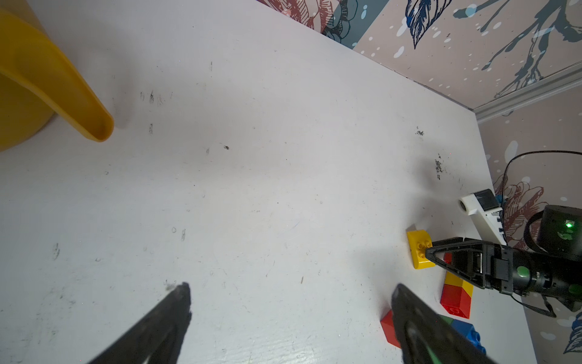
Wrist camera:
From the lens, the yellow pot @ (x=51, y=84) is about 12.7 cm away.
The planar move that aligns the end effector with the yellow pot is 14.9 cm to the left and 7.9 cm up.
